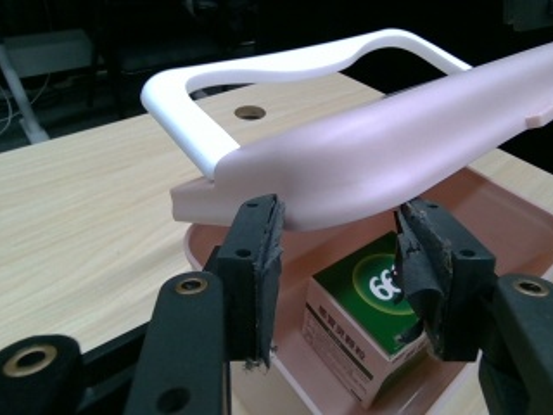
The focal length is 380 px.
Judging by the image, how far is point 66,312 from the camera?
12.83 inches

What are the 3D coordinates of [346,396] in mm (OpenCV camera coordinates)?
(52, 140, 274)

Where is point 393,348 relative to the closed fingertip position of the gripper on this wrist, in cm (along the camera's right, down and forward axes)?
(5.0, 8.2, 10.7)

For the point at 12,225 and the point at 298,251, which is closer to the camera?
the point at 298,251

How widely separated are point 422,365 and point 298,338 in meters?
0.101

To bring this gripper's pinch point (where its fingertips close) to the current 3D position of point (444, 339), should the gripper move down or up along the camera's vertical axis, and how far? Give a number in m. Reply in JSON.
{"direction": "down", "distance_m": 0.025}

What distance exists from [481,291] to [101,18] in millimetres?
1332

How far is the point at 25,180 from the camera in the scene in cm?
45.4

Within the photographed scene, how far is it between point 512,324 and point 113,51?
1.439 m

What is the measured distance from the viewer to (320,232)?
0.328 meters

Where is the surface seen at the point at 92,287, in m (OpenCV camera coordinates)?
(-0.161, 0.071, 0.344)

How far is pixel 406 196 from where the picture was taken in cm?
11.1

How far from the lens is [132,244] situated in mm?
383

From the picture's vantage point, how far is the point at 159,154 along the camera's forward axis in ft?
1.655

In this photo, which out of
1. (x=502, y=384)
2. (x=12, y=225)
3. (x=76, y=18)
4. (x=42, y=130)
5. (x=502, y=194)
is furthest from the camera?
(x=76, y=18)

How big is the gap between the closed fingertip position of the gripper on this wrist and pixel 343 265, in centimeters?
16.6

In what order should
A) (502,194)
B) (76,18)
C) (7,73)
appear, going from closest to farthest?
1. (502,194)
2. (7,73)
3. (76,18)

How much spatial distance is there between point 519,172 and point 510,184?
3.9 cm

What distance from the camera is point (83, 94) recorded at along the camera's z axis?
77.00 inches

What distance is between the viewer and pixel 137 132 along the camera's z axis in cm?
54.4

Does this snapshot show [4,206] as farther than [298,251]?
Yes

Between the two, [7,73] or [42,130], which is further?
[42,130]

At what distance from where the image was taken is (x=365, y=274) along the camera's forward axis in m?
0.261

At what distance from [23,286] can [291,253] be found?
9.28 inches

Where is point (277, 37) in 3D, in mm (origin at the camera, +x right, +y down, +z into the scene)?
(6, -681, 1501)

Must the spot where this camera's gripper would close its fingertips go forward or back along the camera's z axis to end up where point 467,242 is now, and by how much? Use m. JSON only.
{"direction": "back", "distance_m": 0.034}

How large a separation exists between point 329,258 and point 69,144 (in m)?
0.382
